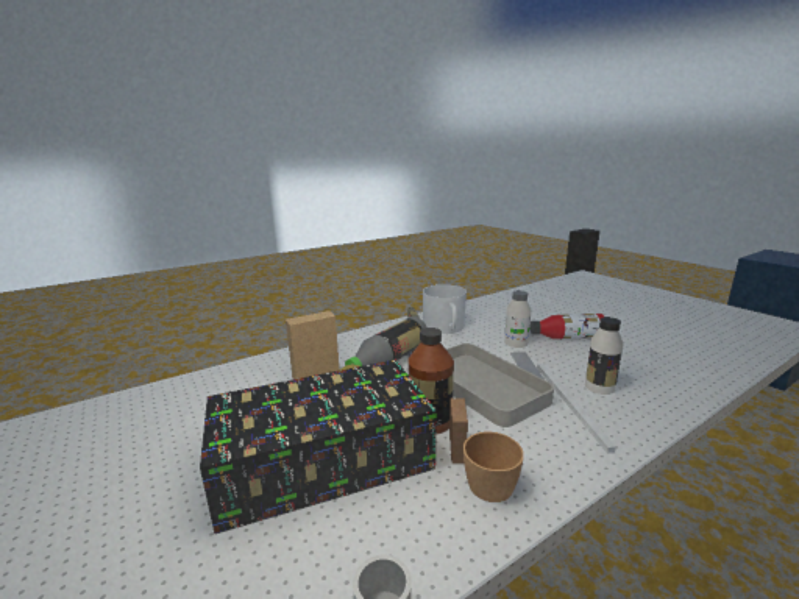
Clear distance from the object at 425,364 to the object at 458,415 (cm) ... 1.4 centimetres
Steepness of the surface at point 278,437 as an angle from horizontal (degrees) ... 0°
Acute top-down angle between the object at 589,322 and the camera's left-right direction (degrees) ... 2°
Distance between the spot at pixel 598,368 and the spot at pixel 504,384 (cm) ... 15.0 centimetres
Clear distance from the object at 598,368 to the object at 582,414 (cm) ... 4.4 centimetres
